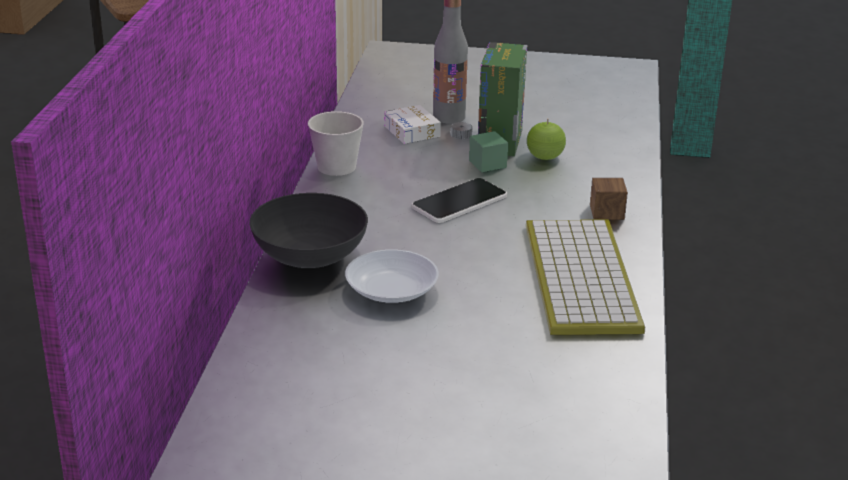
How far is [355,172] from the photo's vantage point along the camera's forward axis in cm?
218.5

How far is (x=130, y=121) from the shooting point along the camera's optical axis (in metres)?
1.547

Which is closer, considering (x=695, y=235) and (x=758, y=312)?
(x=758, y=312)

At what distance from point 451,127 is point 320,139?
28.1cm

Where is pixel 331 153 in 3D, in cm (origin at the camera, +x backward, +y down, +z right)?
(-214.5, -14.2, -15.2)

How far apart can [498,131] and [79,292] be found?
97.3cm

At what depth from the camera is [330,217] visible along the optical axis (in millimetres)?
1993

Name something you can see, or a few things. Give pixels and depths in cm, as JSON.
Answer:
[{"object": "bowl", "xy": [391, 275], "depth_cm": 189.3}]

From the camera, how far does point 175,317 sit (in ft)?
5.871

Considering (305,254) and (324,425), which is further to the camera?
(305,254)

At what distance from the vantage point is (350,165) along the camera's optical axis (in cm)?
217.2

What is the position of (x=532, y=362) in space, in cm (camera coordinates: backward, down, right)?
(-171.6, 16.1, 14.3)

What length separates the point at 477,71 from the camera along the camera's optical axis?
2.574m

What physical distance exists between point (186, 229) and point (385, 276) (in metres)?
0.294

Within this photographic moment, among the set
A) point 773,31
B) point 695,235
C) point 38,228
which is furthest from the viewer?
point 773,31

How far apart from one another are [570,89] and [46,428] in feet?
4.151

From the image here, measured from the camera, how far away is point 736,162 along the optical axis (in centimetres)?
379.6

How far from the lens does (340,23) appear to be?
3212 millimetres
